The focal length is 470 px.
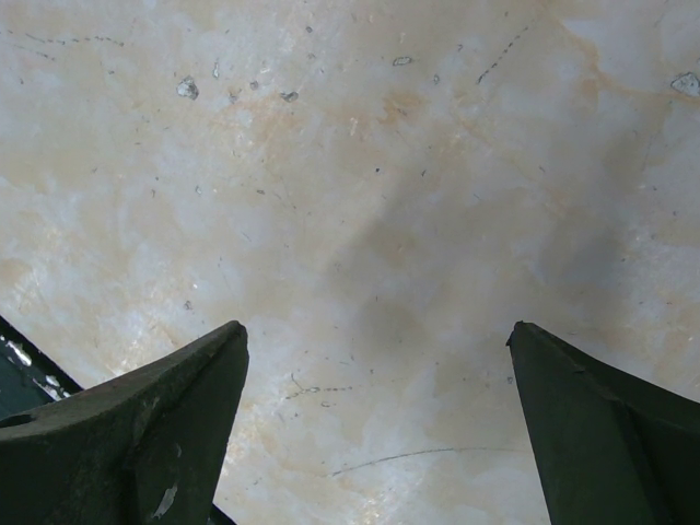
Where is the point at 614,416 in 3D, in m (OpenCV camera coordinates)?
(0.046, 0.027, 0.079)

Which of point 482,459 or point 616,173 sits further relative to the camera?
point 482,459

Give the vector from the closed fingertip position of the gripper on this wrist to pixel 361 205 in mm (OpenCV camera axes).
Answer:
(-6, -42, 24)

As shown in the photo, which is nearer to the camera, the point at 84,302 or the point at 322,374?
the point at 322,374

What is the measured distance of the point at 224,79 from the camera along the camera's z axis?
0.179 metres

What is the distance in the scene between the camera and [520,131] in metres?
0.146

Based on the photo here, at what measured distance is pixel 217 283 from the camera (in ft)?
0.674

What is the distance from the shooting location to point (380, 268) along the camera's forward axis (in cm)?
17.6

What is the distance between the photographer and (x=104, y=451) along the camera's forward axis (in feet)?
0.251

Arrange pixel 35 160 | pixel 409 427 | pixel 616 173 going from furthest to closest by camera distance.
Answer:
pixel 35 160
pixel 409 427
pixel 616 173

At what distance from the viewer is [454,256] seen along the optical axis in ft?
0.539

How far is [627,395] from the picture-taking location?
83 mm

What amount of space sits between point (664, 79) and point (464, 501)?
169 millimetres

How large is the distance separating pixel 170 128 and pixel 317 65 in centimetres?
6.8

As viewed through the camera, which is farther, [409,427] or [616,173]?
[409,427]

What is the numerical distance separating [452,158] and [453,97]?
0.063ft

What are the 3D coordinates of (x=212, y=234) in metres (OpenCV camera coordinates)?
(-0.056, -0.011, 0.200)

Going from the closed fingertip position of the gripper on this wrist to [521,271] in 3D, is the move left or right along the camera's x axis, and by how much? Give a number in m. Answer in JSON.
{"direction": "right", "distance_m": 0.048}

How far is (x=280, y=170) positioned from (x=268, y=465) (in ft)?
0.446

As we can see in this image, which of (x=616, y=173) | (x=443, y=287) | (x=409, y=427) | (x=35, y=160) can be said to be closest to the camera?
(x=616, y=173)

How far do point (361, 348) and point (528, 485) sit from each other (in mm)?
84

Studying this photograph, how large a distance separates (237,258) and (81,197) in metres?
0.081

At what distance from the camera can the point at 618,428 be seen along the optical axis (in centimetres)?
7.7

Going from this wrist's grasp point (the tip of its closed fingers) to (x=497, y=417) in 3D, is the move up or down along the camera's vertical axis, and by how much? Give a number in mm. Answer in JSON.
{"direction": "down", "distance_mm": 37}

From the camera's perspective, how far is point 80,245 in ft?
0.749

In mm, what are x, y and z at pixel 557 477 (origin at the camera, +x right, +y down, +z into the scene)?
(49, 50, 106)

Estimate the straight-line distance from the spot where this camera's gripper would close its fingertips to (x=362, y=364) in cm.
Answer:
4.6
